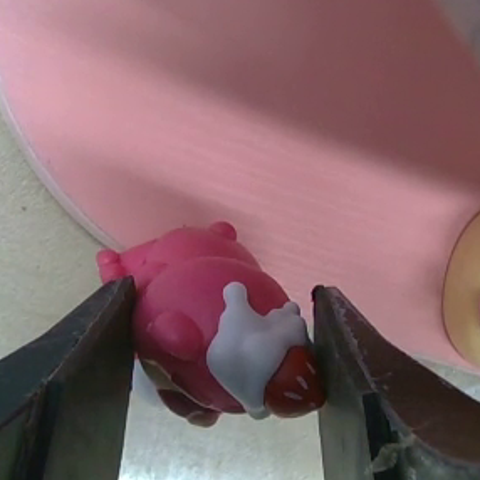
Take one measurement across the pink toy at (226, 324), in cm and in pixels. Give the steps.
True span ~ 3.3 cm
Opposite edges: (136, 351), (296, 305)
Apparent span = sqrt((296 - 136)**2 + (351 - 305)**2) = 166 px
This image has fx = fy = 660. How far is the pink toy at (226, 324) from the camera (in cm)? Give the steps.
Depth = focal length * true span / apparent span = 660 * 3.3 / 166 = 13.1 cm
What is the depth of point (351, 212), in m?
0.198
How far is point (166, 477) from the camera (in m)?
0.198
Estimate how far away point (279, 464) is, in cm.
21.2
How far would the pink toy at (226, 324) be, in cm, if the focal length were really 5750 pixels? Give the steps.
Depth = focal length * true span / apparent span = 5750 * 3.3 / 166 = 114.3 cm
